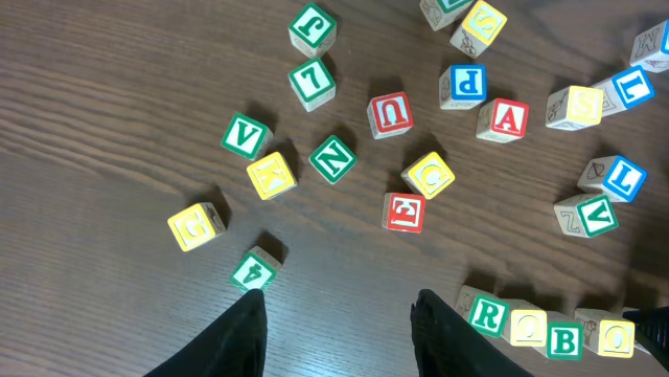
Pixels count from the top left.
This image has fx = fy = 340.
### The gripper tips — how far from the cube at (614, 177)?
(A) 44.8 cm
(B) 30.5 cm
B

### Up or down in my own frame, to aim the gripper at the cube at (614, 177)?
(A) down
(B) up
A

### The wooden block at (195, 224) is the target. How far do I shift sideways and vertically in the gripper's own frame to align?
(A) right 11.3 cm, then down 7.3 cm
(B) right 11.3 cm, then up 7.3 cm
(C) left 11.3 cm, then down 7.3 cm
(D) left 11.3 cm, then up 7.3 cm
C

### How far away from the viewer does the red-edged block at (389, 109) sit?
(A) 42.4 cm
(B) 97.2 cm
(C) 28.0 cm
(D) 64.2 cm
C

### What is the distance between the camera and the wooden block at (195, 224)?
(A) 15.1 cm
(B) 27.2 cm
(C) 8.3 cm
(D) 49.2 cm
B

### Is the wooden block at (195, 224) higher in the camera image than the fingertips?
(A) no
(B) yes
B

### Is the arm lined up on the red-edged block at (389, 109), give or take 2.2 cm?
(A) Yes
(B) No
B

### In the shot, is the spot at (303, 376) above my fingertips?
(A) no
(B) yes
A

